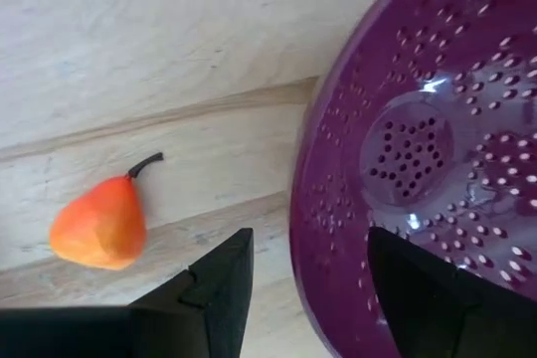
> Camera view: the small orange toy pear left or right of the gripper?
Left.
> Which way should you move, and how far in each direction, so you point directly at the purple colander?
6.8 centimetres to the right; 2.3 centimetres up.
> how much further forward from fingertips to the purple colander
5.0 centimetres.
